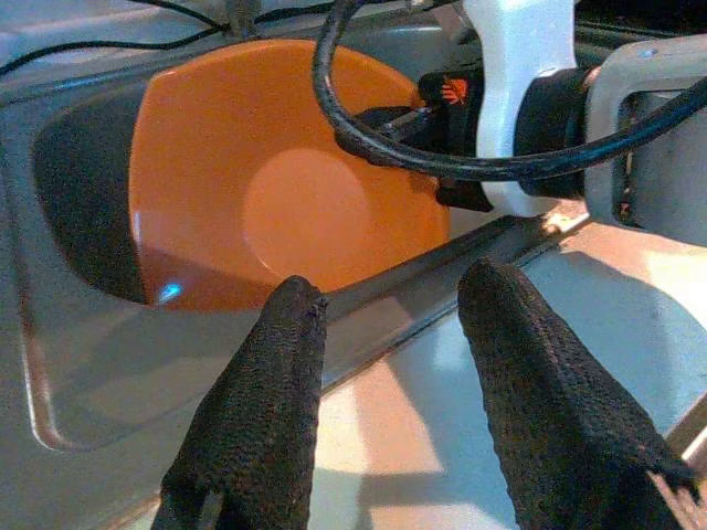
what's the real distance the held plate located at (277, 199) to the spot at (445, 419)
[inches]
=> 6.5 in
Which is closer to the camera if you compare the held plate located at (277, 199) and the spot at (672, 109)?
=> The spot at (672, 109)
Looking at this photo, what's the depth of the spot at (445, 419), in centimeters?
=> 14.3 cm
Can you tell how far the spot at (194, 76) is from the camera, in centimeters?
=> 22.4 cm
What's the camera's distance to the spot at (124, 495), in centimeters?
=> 12.0 cm
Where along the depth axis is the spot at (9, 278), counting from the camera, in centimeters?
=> 19.5 cm
